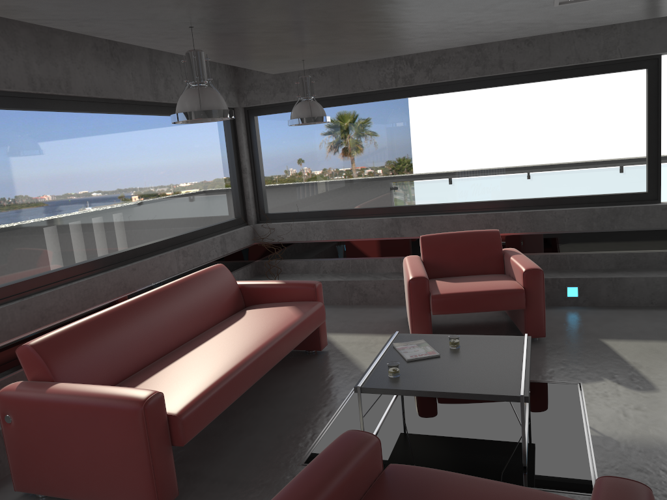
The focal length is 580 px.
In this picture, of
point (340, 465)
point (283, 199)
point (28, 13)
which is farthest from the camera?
point (283, 199)

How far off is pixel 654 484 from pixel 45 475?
3.26m

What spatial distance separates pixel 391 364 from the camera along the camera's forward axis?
11.8 ft

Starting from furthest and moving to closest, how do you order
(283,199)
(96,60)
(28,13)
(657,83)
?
(283,199), (657,83), (96,60), (28,13)

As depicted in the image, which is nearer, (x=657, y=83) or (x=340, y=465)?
(x=340, y=465)

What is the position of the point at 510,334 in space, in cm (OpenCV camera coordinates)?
(163, 78, 533)

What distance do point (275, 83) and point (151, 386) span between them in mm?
4549

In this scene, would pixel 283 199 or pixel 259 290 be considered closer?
pixel 259 290

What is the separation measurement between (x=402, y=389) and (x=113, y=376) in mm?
1868

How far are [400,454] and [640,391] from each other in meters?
1.80

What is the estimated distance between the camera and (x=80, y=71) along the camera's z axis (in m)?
4.76

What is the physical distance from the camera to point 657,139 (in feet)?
19.4

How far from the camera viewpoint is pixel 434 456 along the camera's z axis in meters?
3.40

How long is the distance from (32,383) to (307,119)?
9.87ft

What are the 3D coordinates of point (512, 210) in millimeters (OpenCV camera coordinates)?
(2024, -444, 6514)

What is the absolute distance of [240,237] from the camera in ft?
23.5

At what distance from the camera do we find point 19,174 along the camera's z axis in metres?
4.35

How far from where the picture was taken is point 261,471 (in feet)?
11.2

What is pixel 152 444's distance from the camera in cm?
297

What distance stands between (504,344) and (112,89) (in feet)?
12.9

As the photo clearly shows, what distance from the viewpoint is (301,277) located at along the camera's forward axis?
7.23 metres

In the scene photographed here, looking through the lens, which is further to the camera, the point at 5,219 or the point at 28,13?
the point at 5,219

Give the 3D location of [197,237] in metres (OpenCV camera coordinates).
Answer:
(-1.52, -0.14, 6.45)
